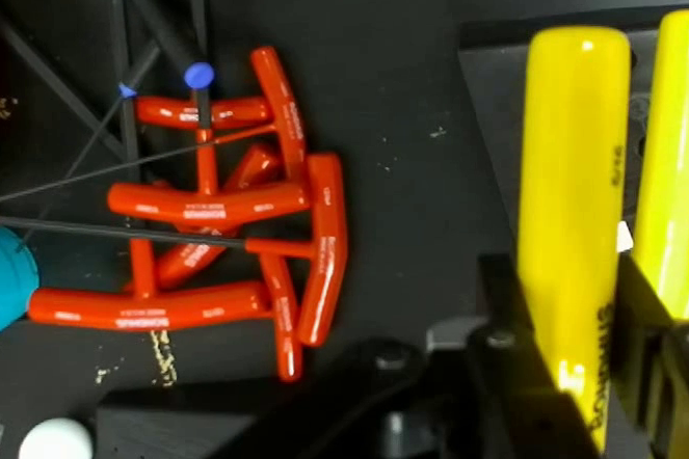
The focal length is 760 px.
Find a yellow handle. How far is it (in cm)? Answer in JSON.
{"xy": [578, 76], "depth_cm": 14.1}
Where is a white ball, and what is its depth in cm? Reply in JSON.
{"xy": [56, 452], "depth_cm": 44.8}
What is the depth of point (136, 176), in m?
0.40
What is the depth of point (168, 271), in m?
0.41
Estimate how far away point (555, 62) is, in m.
0.14
